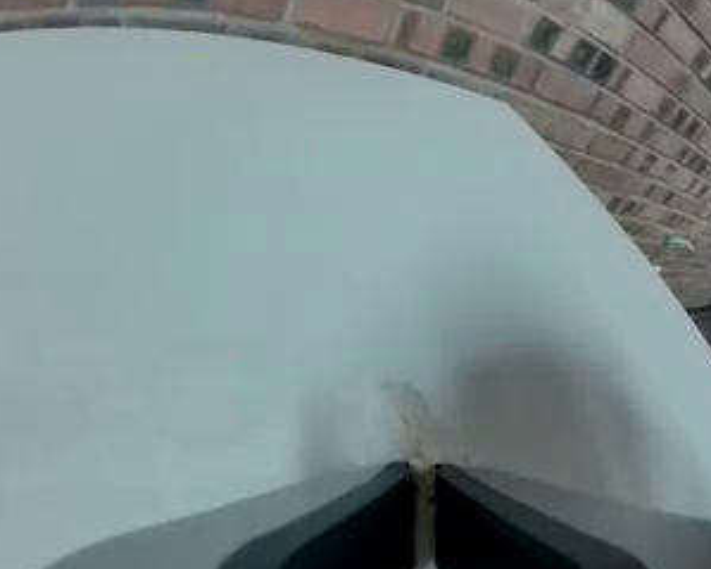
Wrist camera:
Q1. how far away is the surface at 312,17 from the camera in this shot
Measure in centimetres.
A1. 35.9 cm

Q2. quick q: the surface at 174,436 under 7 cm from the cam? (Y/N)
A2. N

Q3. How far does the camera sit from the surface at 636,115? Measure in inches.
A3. 20.2 in

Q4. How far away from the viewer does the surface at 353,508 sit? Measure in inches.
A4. 3.0 in

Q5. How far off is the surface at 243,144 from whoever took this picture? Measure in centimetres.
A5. 21.7 cm

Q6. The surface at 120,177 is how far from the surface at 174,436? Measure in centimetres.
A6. 14.0 cm

